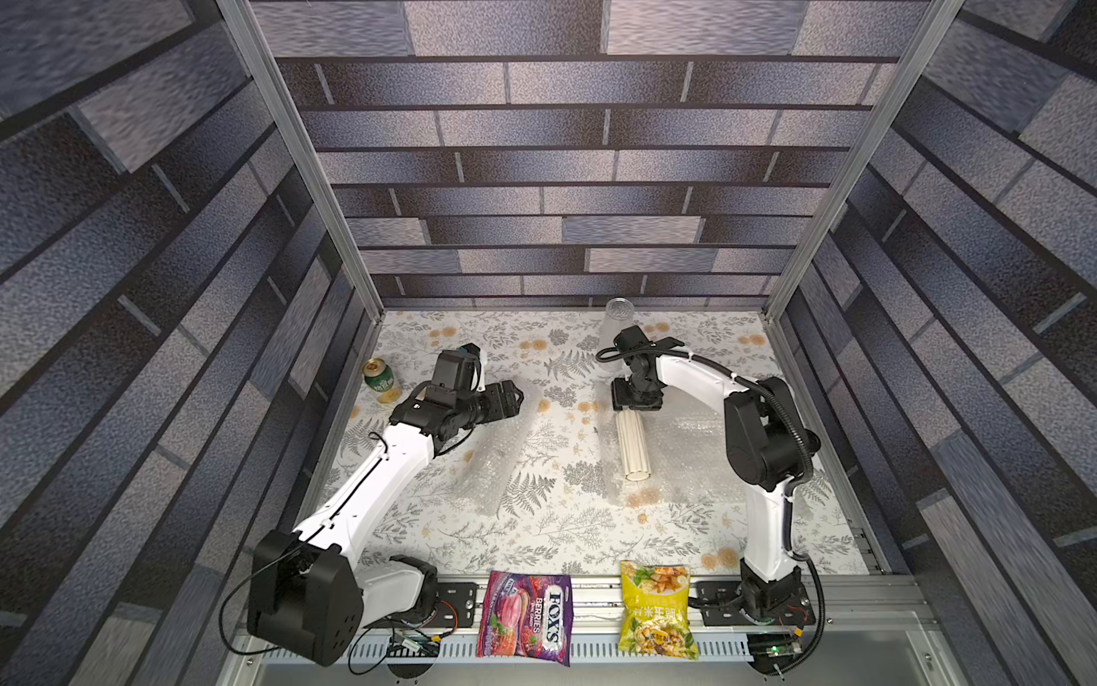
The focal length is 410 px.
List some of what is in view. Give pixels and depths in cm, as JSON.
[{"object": "green drink can", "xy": [379, 375], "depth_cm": 95.5}, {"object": "yellow snack bag", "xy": [656, 621], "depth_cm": 70.0}, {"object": "purple Fox's candy bag", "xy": [531, 614], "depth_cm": 72.8}]
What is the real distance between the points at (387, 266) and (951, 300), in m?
1.236
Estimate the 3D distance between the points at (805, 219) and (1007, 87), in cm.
43.8
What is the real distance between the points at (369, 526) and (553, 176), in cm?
80.8
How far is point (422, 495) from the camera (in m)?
0.889
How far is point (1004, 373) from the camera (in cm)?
61.9
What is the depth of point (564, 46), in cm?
77.3
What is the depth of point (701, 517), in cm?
86.0
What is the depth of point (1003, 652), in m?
0.631
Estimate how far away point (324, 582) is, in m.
0.392
